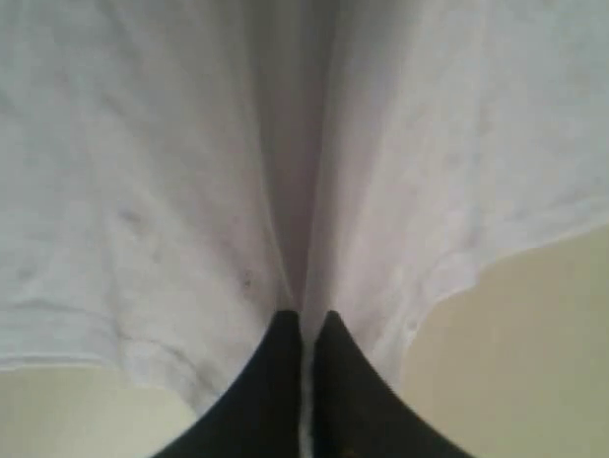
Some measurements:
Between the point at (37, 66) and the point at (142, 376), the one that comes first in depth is the point at (37, 66).
